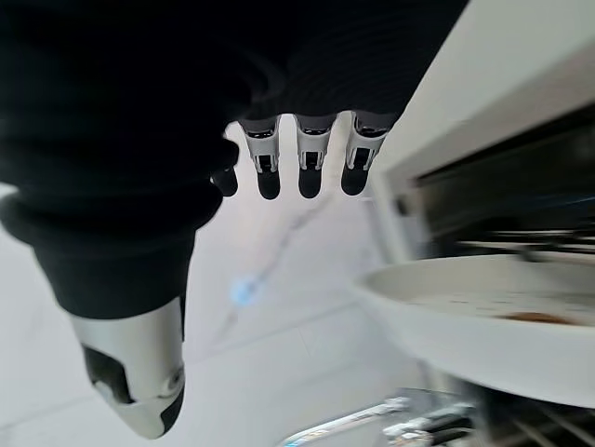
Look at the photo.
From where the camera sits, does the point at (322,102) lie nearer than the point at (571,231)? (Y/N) Y
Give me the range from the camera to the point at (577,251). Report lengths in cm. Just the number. 18.3
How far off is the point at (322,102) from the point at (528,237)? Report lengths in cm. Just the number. 22.9
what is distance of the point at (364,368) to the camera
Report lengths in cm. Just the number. 50.4
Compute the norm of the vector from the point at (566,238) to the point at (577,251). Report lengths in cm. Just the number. 1.5
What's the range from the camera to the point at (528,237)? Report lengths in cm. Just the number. 22.7
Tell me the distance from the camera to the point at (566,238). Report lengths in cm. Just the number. 19.5
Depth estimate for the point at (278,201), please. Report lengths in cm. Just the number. 47.9
